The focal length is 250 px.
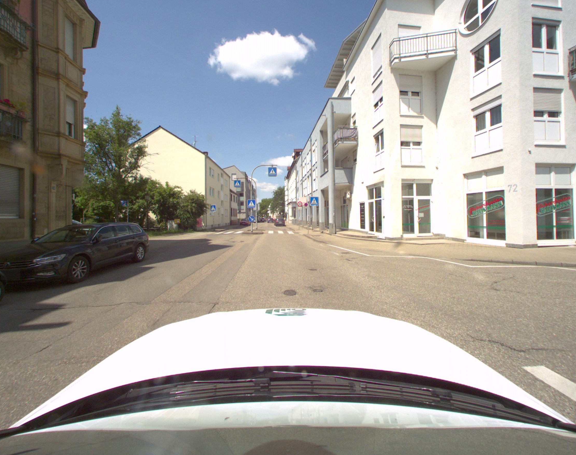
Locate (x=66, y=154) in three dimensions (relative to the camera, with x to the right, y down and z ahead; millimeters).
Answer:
(-9320, -3011, 10147)

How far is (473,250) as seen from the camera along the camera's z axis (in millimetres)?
10283

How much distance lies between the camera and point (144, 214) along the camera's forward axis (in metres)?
28.2

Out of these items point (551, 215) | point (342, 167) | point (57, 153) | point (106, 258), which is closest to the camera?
point (106, 258)

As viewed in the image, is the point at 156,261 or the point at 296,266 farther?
the point at 156,261

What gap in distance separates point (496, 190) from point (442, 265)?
6082 mm

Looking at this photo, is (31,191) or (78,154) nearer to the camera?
(31,191)

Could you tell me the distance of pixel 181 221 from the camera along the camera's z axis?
2776 cm

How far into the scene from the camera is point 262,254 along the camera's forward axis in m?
10.6

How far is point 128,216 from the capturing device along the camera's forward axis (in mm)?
27225

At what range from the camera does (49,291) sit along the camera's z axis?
5591 millimetres

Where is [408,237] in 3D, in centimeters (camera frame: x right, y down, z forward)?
(661, 52, 1398)

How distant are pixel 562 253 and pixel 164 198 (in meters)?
30.1

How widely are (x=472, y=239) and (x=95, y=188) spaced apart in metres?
26.8

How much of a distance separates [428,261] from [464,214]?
5.87m

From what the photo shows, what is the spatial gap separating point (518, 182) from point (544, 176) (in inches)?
50.9

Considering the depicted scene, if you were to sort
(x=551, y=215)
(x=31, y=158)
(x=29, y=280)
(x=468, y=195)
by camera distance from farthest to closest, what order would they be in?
(x=468, y=195), (x=551, y=215), (x=31, y=158), (x=29, y=280)

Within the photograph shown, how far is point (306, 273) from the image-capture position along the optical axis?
22.5 ft

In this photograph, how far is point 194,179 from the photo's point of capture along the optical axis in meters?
31.7

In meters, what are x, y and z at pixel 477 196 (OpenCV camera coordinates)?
(10.83, -1.80, 14.56)

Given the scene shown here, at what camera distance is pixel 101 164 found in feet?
72.0

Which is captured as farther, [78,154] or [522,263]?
[78,154]

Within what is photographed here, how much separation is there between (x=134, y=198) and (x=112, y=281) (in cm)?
2435
